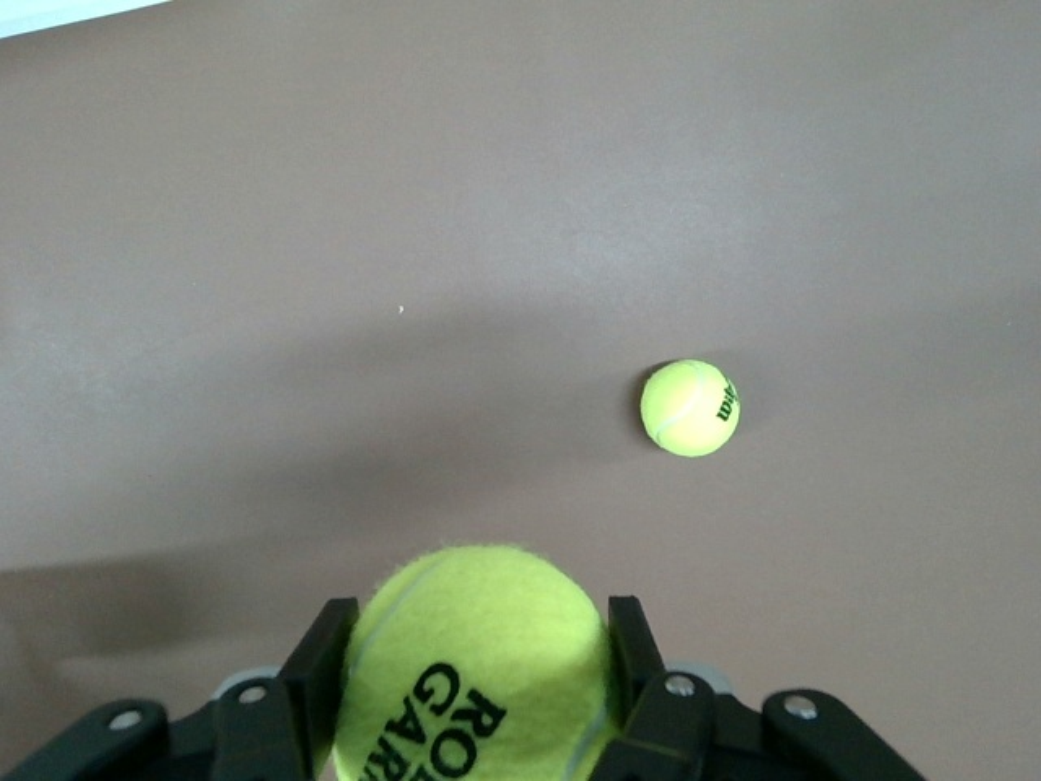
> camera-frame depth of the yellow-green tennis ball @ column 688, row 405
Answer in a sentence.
The camera is separated from the yellow-green tennis ball @ column 688, row 405 by 41.9 centimeters.
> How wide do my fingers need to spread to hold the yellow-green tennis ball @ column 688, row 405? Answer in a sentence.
The yellow-green tennis ball @ column 688, row 405 is roughly 6.5 centimeters across.
